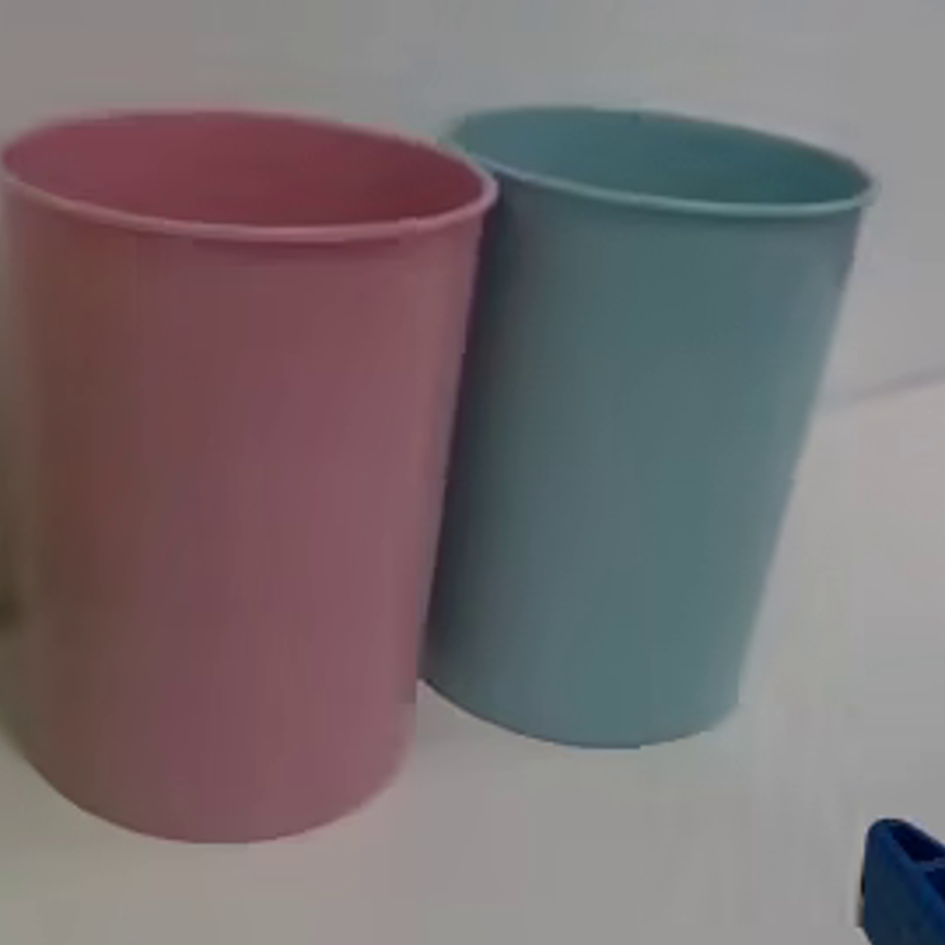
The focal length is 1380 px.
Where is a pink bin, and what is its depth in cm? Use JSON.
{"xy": [236, 404], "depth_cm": 40.6}
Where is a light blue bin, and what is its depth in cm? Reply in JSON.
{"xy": [649, 351], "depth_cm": 47.4}
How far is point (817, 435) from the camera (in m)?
0.848
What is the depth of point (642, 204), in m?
0.451
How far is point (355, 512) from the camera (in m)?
0.440
